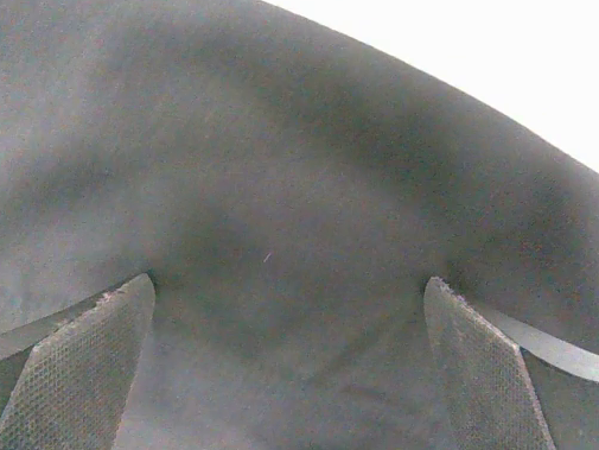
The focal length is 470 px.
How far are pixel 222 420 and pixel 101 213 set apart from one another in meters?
0.084

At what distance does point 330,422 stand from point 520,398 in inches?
3.82

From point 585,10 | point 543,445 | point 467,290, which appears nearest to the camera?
point 543,445

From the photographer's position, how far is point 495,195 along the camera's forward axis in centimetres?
13.1

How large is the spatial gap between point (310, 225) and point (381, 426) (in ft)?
0.264

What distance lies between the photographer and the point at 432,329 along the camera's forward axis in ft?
0.454

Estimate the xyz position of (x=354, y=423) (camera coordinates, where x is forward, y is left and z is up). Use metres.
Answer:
(0.164, -0.019, -0.070)

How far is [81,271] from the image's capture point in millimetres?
147

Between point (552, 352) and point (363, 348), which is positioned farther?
point (363, 348)

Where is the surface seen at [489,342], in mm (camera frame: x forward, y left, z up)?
(95, -39, -24)

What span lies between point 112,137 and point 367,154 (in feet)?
0.232

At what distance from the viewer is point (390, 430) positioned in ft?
0.538

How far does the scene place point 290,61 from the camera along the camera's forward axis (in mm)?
124

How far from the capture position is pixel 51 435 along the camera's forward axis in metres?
0.090

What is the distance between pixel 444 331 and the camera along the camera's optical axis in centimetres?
12.5

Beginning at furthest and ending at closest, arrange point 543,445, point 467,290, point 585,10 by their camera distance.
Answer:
point 467,290
point 585,10
point 543,445

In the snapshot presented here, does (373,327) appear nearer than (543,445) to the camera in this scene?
No

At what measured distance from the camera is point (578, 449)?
2.50 inches

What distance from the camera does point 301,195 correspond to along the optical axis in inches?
5.28

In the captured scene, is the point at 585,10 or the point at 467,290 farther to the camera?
the point at 467,290

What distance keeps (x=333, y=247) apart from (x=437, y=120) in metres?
0.046

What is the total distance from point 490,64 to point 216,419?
0.144m

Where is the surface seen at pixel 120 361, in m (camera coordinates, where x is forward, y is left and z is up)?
(0.123, 0.047, -0.036)
